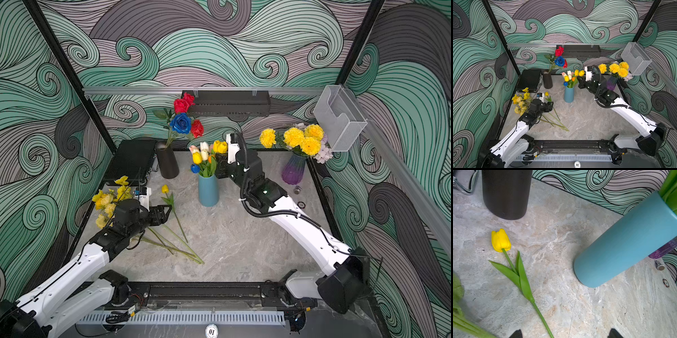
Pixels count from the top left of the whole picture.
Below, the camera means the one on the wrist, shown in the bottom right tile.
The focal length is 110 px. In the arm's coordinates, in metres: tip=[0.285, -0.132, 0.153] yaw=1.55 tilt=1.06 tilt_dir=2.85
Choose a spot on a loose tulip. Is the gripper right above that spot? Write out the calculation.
Loose tulip: pixel (501, 240)
Spot straight below the gripper: (530, 336)
Offset right in the image ≈ -0.089 m
Offset up in the image ≈ 0.163 m
Image right, in the arm's axes = (cos(yaw), sin(yaw)) = (cos(1.55), sin(1.55)) = (0.021, 1.000)
Image up, in the arm's axes = (-sin(yaw), cos(yaw)) = (-1.000, 0.021)
Move = offset right × image right + offset up × image up = -0.089 × (0.021, 1.000) + 0.163 × (-1.000, 0.021) = (-0.165, -0.086) m
Goal = tip + move = (0.285, -0.132) + (-0.165, -0.086) = (0.120, -0.218) m
Length of the move = √((-0.165)² + (-0.086)²) = 0.186 m
Lined up (within 0.02 m)? 0.186 ≥ 0.02, so no
